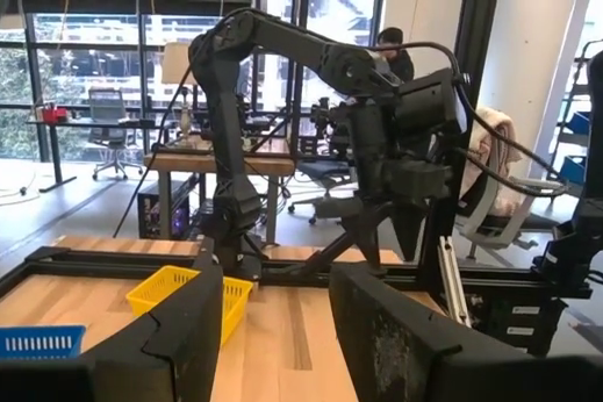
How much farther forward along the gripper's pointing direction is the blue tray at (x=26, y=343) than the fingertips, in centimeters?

25.9 cm.

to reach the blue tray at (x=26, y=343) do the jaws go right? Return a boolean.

False

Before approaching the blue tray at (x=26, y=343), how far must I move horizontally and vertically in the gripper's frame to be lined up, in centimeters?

26.8 cm left, 23.6 cm down.

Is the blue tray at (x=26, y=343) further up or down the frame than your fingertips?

Down.

